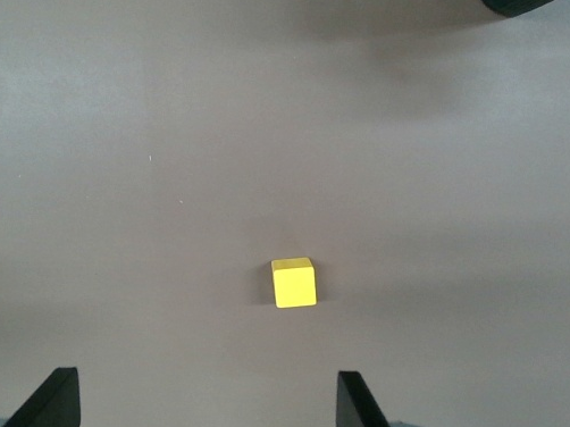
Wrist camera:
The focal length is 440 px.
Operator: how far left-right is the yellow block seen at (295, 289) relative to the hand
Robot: 8.1 centimetres right.
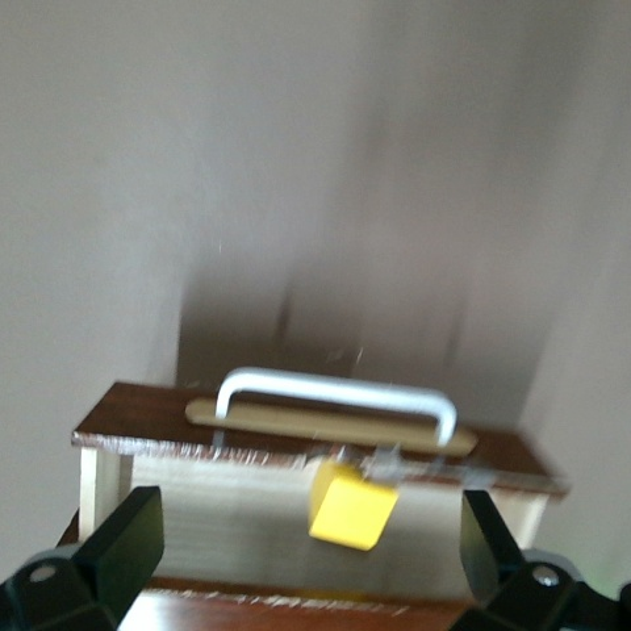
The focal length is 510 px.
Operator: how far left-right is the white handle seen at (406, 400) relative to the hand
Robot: 5.5 centimetres right.
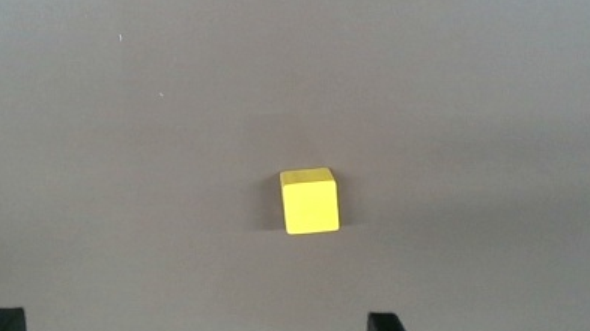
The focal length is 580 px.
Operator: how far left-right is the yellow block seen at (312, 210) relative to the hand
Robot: 8.1 centimetres right.
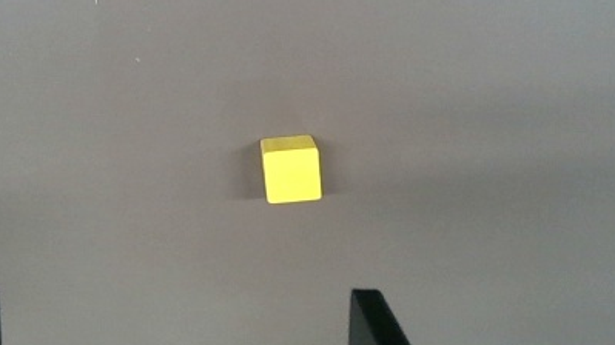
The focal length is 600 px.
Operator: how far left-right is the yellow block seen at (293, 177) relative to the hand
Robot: 8.1 centimetres right.
